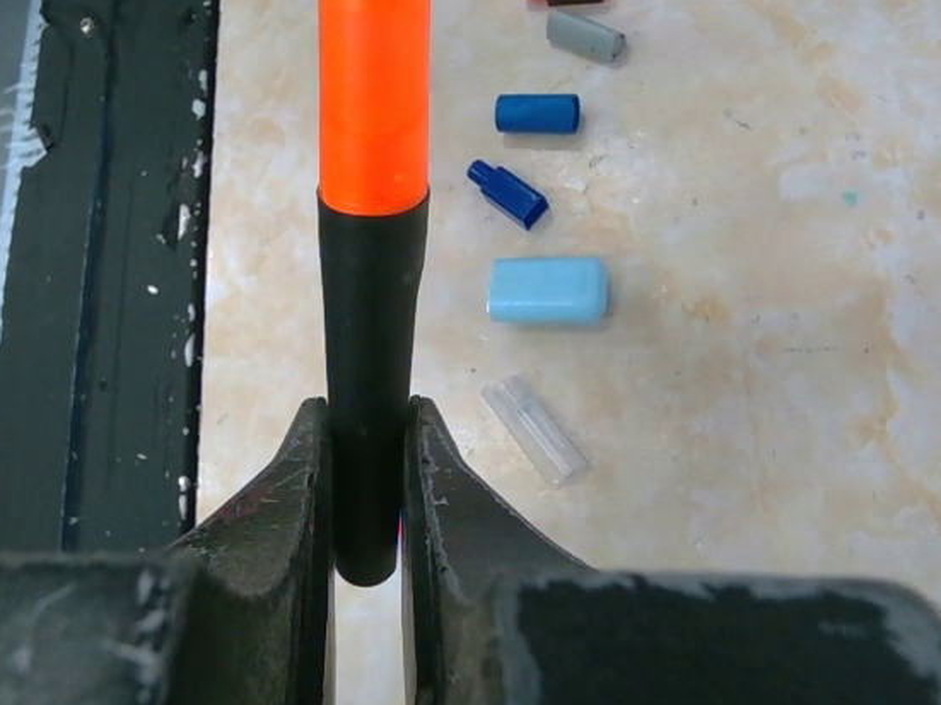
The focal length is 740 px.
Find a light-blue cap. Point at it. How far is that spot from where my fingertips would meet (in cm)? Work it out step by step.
Where the fingertips would meet: at (375, 419), depth: about 14.9 cm
Light-blue cap: at (547, 291), depth: about 25.9 cm
Forward = object depth - fingertip depth = 25.9 - 14.9 = 11.0 cm
Right of the fingertips: about 5.7 cm
Down from the fingertips: about -3.0 cm
Distance = sqrt(forward^2 + right^2 + down^2) = sqrt(11.0^2 + 5.7^2 + (-3.0)^2) = 12.7 cm
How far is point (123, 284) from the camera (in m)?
0.354
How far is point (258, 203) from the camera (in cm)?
34.1
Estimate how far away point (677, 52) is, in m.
0.284
